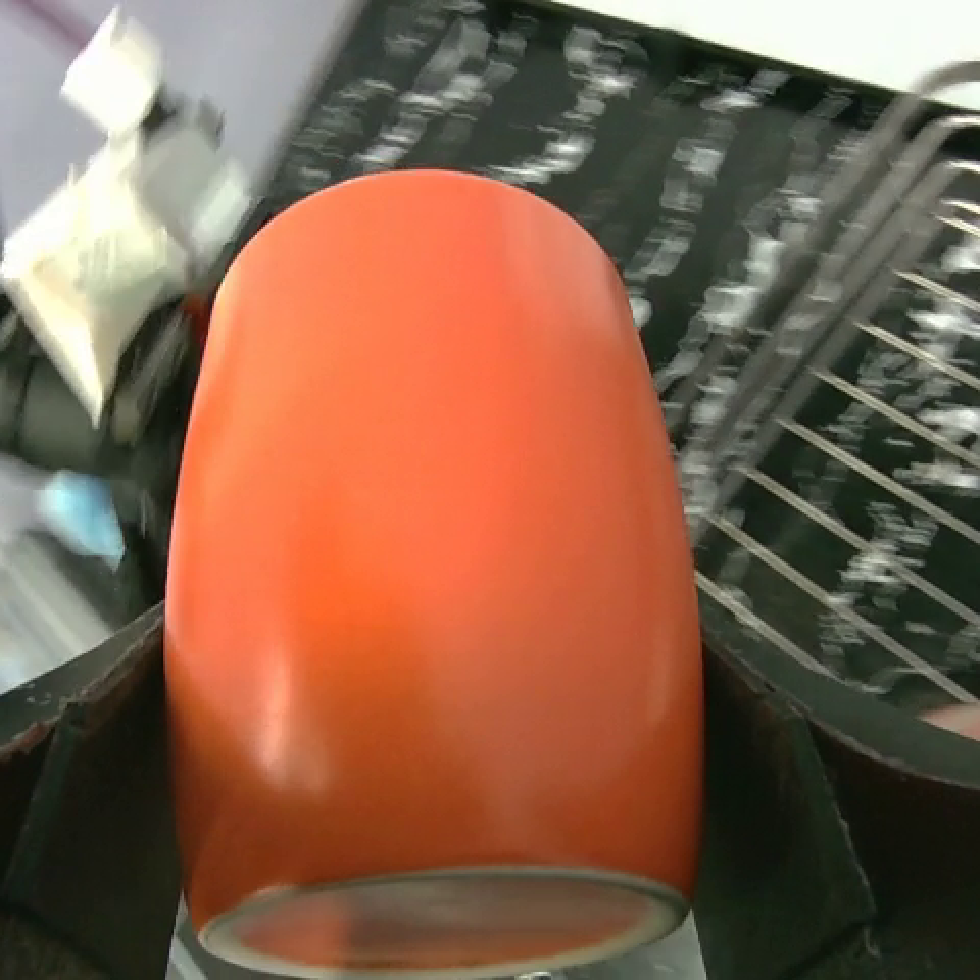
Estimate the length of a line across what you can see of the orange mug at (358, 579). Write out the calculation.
True size: about 7.0 cm
Edges: (168, 592), (692, 557)
Size in the image = sqrt((692 - 168)^2 + (592 - 557)^2) = 525 px
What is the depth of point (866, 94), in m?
0.422
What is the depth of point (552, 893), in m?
0.086
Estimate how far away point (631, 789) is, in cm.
8.8
